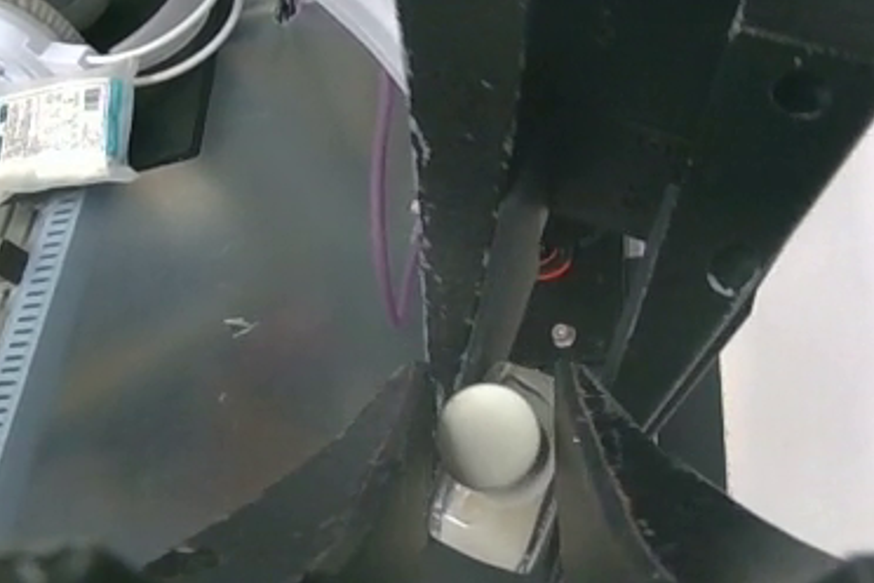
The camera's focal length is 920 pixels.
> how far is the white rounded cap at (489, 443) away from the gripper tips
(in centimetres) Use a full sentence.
The white rounded cap at (489, 443) is located 1.1 centimetres from the end effector's fingertips.
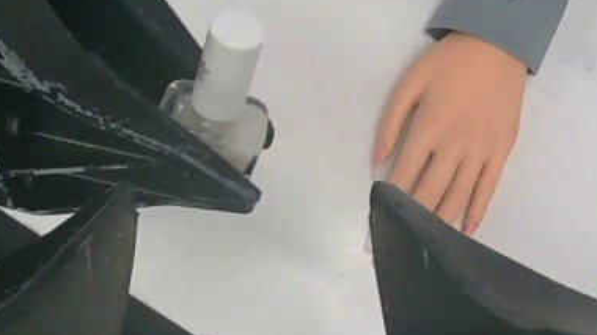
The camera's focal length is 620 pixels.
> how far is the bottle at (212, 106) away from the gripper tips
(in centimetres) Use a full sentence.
The bottle at (212, 106) is located 3.8 centimetres from the end effector's fingertips.
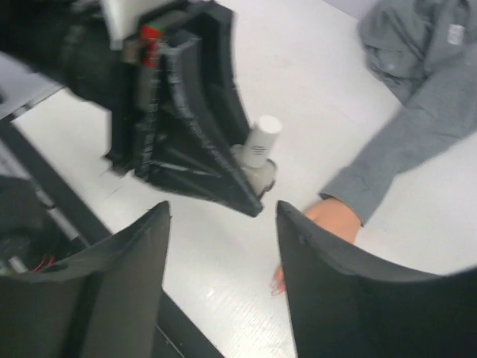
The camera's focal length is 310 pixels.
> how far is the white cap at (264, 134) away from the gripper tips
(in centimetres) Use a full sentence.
The white cap at (264, 134) is located 5.0 centimetres from the end effector's fingertips.
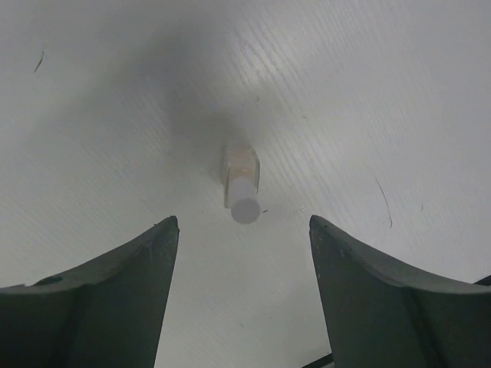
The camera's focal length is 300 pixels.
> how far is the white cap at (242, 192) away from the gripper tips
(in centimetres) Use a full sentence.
The white cap at (242, 192) is located 1.9 centimetres from the end effector's fingertips.
